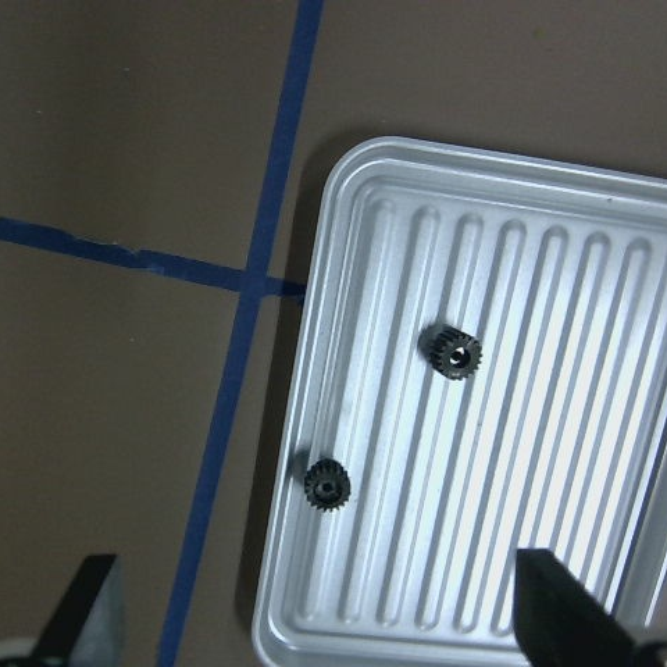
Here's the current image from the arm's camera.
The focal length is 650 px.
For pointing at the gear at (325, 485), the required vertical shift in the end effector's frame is down.
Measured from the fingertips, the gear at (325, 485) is 14.5 centimetres away.
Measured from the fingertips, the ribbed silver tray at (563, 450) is 20.4 centimetres away.
